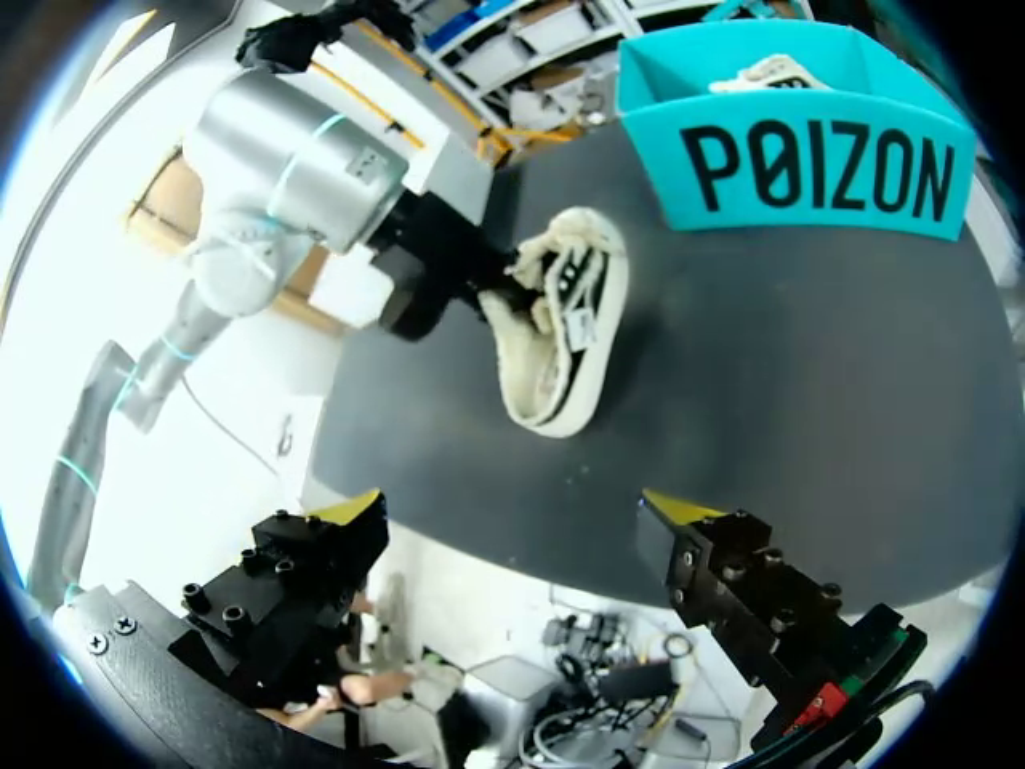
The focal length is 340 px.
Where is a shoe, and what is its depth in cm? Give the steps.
Position in the image: (570, 252)
Edge pixels: (480, 299), (614, 335)
Apparent size = sqrt((614 - 480)^2 + (335 - 299)^2) = 139 px
Actual size ≈ 12.6 cm
Depth = focal length * actual size / apparent size = 340 * 12.6 / 139 = 30.8 cm
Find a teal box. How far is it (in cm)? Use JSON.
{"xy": [748, 164], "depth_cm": 19.8}
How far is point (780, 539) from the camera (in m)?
0.172
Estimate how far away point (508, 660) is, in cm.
80.4
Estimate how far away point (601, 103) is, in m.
1.228
